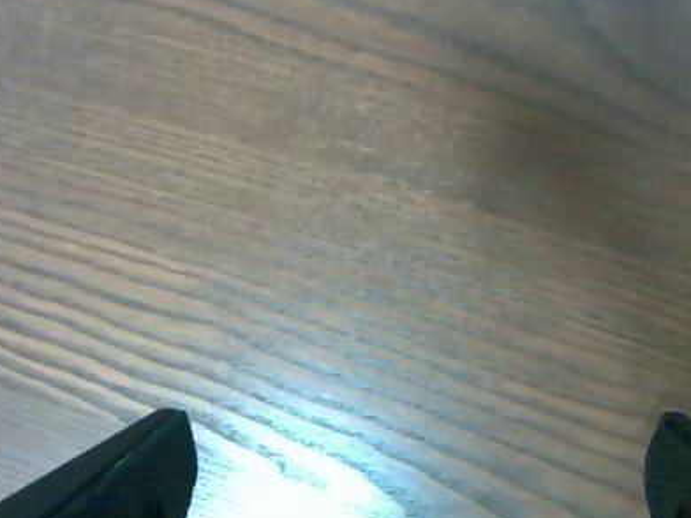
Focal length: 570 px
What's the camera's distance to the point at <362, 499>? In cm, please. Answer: 26.2 centimeters
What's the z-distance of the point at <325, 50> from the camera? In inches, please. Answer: 11.1 inches
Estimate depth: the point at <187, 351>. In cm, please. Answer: 28.0 centimeters
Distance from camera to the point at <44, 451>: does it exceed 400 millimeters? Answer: no
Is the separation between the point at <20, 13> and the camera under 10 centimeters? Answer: no
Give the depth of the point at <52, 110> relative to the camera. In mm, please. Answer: 301 millimeters
